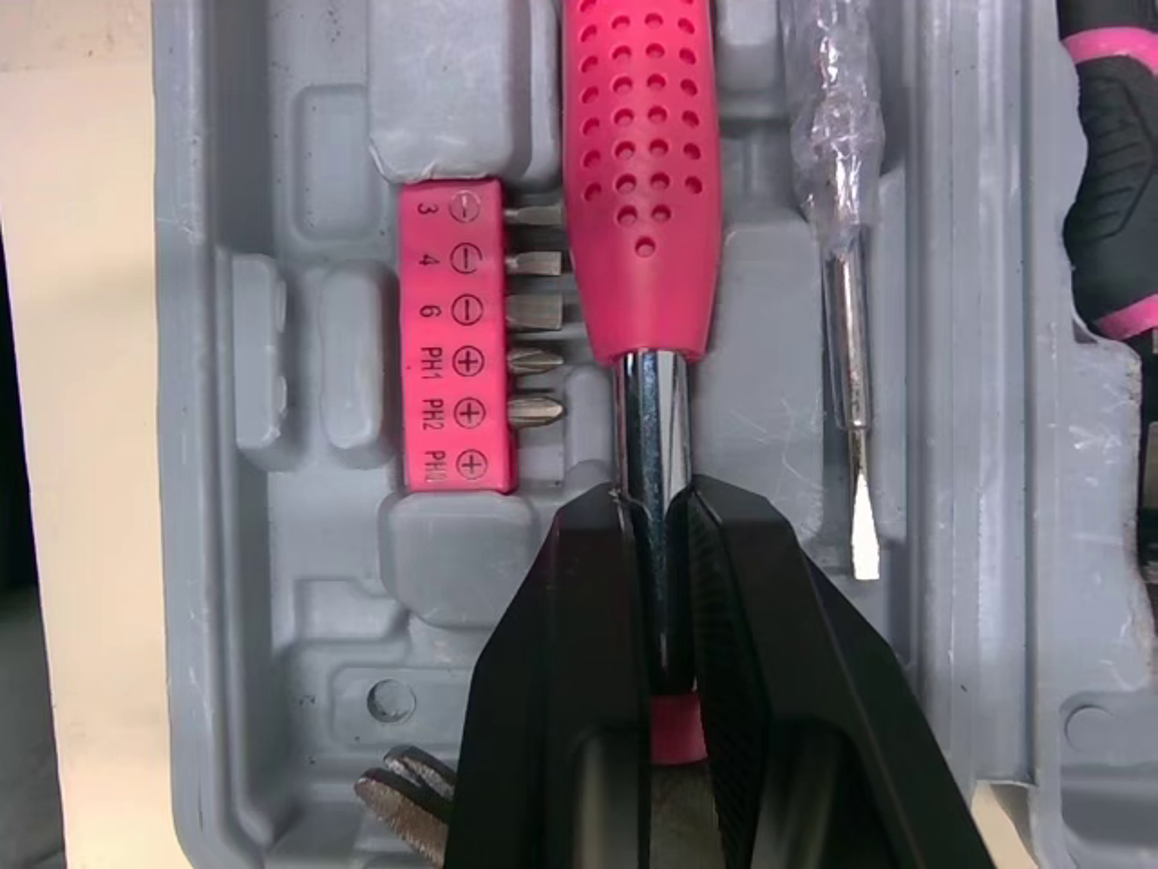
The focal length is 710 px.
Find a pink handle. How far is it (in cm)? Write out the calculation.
Pixel: (641, 125)
Endpoints: (565, 182), (718, 180)
Size in pixels = sqrt((718 - 565)^2 + (182 - 180)^2) = 153 px
Physical size ≈ 2.1 cm
Distance = focal length * physical size / size in pixels = 710 * 2.1 / 153 = 9.7 cm
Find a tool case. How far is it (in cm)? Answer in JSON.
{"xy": [335, 598], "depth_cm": 12.1}
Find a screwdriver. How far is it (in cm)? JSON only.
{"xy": [1108, 35], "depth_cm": 10.3}
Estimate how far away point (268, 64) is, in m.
0.12
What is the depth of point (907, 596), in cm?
10.9
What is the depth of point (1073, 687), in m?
0.11
